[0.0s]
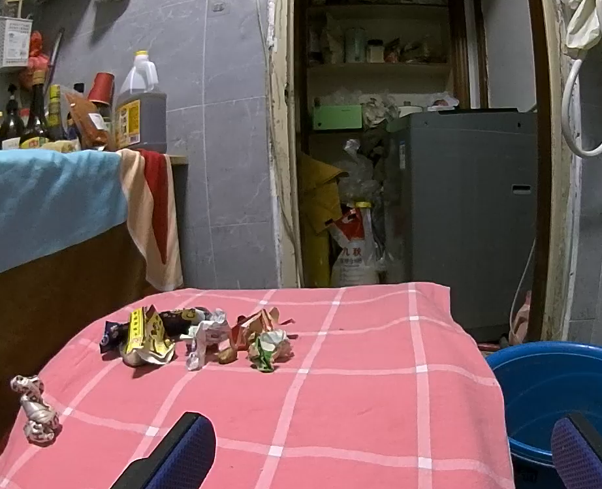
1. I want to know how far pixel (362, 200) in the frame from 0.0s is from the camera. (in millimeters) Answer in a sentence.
Relative to the camera, pixel (362, 200) in the frame from 0.0s sits at a depth of 1926 millimetres.
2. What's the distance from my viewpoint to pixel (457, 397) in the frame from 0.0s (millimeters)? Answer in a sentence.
As far as I can tell, pixel (457, 397) in the frame from 0.0s is 287 millimetres from the camera.
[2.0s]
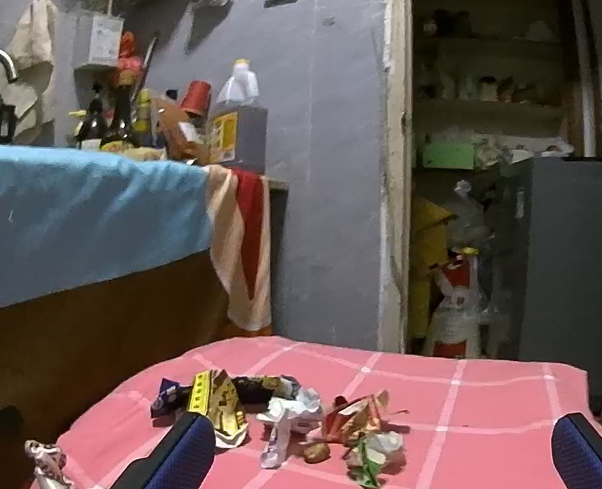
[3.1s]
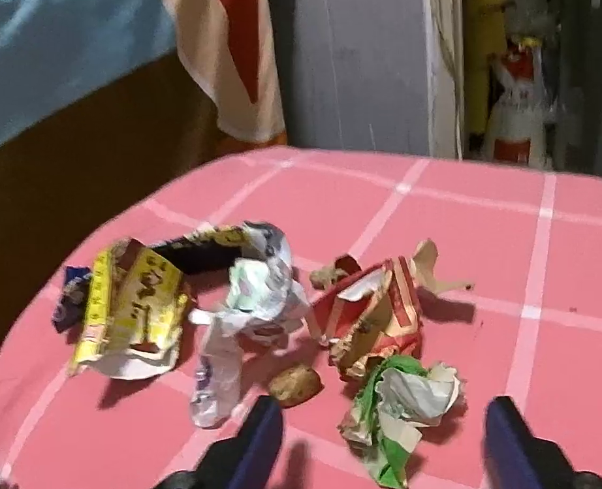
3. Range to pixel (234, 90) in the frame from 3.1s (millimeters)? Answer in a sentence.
Pixel (234, 90) in the frame from 3.1s appears at a camera distance of 493 millimetres.
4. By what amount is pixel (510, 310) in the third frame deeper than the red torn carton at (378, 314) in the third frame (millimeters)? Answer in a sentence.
From the viewpoint, pixel (510, 310) in the third frame is farther than the red torn carton at (378, 314) in the third frame by approximately 23 millimetres.
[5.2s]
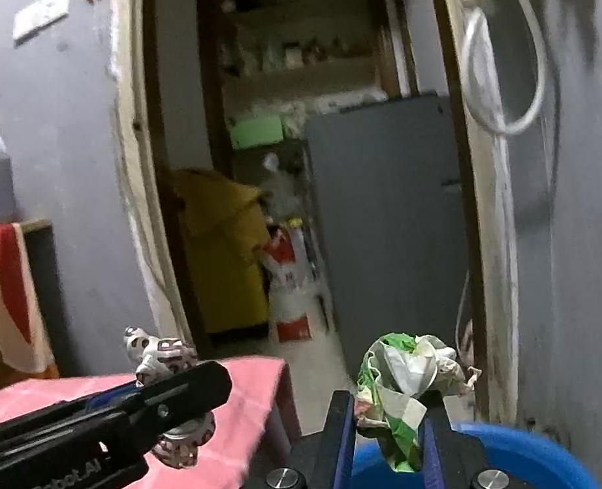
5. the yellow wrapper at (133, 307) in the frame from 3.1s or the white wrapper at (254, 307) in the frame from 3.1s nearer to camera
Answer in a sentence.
Of the yellow wrapper at (133, 307) in the frame from 3.1s and the white wrapper at (254, 307) in the frame from 3.1s, the shallower in depth is the white wrapper.
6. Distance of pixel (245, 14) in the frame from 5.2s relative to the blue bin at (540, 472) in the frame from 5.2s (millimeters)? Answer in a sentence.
The real-world distance between the blue bin at (540, 472) in the frame from 5.2s and pixel (245, 14) in the frame from 5.2s is approximately 2242 millimetres.
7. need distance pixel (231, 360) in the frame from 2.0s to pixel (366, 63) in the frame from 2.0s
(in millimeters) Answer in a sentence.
From pixel (231, 360) in the frame from 2.0s to pixel (366, 63) in the frame from 2.0s it is 667 millimetres.
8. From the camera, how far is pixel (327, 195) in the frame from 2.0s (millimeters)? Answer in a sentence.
Relative to the camera, pixel (327, 195) in the frame from 2.0s sits at a depth of 850 millimetres.
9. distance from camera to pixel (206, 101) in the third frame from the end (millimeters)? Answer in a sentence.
Pixel (206, 101) in the third frame from the end is at a depth of 907 millimetres.
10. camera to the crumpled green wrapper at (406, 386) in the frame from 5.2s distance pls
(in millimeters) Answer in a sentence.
The crumpled green wrapper at (406, 386) in the frame from 5.2s appears at a camera distance of 110 millimetres.
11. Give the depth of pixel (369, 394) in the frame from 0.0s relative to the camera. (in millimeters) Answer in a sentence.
As far as I can tell, pixel (369, 394) in the frame from 0.0s is 306 millimetres from the camera.
